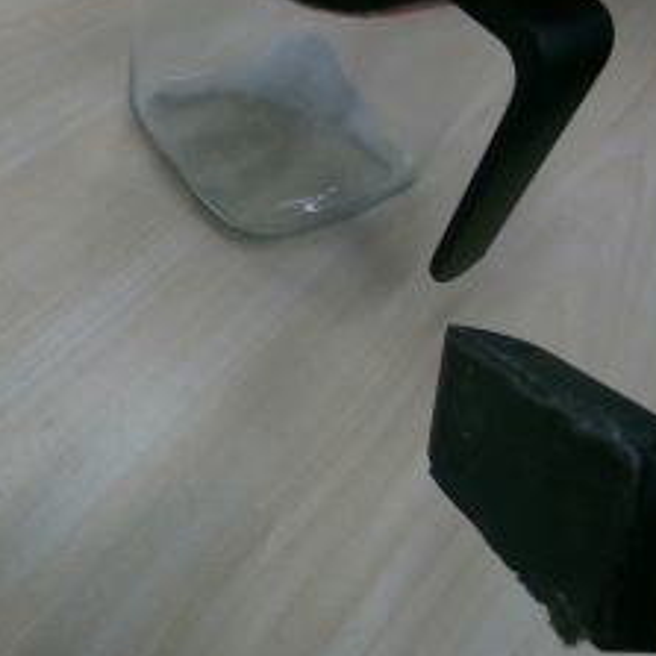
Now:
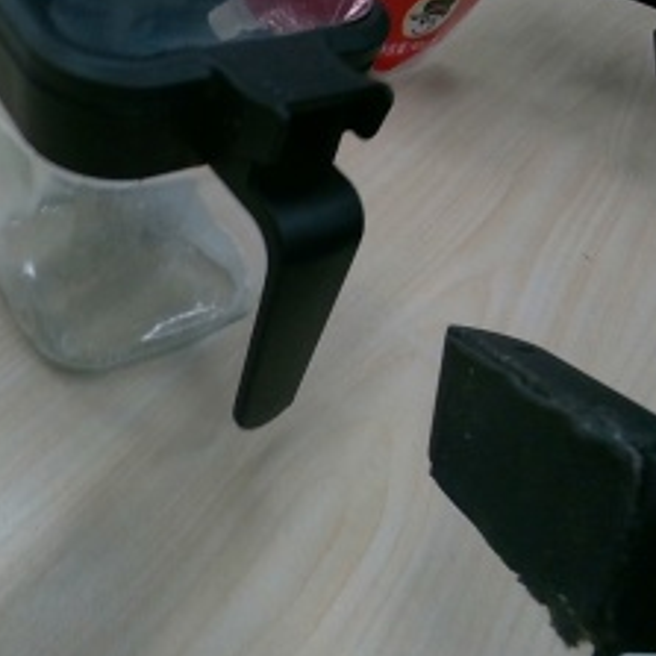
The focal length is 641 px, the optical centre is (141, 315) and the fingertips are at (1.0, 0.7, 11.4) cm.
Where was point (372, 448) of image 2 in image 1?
[544, 313]
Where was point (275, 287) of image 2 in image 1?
[521, 113]
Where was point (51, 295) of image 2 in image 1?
[216, 169]
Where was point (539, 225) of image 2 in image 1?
out of view
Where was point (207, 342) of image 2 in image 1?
[371, 213]
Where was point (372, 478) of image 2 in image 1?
[547, 338]
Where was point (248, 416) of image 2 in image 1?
[448, 266]
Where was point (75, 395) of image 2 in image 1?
[252, 260]
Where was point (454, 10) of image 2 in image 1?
out of view
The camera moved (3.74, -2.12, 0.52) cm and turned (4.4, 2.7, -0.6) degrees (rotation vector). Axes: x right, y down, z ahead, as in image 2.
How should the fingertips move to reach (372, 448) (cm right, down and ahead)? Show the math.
In image 1: (544, 313)
Lens distortion: small
Without the rotation = (544, 313) rotated by (-4.4, -2.7, 0.6) degrees = (504, 366)
Disparity in x = 504 - 372 = 132 px
Pixels from centre = 504 - 141 = 363 px
Depth = (focal length * move right - pixels from centre * move ahead) / disparity = (641 * 3.74 - 363 * 0.52) / 132 = (2397.34 - 188.76) / 132 = 2208.58 / 132 = 16.7 cm
Right of the camera = (x - centre x) * depth / focal length = (372 - 141) * 16.7 / 641 = 6.0 cm
Down from the camera = (y - centre y) * depth / focal length = (448 - 315) * 16.7 / 641 = 3.5 cm
From the fingertips = (right, down, depth) - fingertips = (6.0, 3.5, 16.7) - (1.0, 0.7, 11.4) = (5.0, 2.8, 5.3) cm
Between the fingers? no
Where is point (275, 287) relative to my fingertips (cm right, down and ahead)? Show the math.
In image 1: (521, 113)
Lens distortion: small
Without the rotation = (521, 113) rotated by (-4.4, -2.7, 0.6) degrees = (476, 174)
Disparity in x = 476 - 275 = 201 px
Pixels from centre = 476 - 141 = 335 px
Depth = (focal length * move right - pixels from centre * move ahead) / disparity = (641 * 3.74 - 335 * 0.52) / 201 = (2397.34 - 174.2) / 201 = 2223.14 / 201 = 11.1 cm
Right of the camera = (x - centre x) * depth / focal length = (275 - 141) * 11.1 / 641 = 2.3 cm
Down from the camera = (y - centre y) * depth / focal length = (287 - 315) * 11.1 / 641 = -0.5 cm
From the fingertips = (right, down, depth) - fingertips = (2.3, -0.5, 11.1) - (1.0, 0.7, 11.4) = (1.3, -1.2, -0.3) cm
Between the fingers? maybe
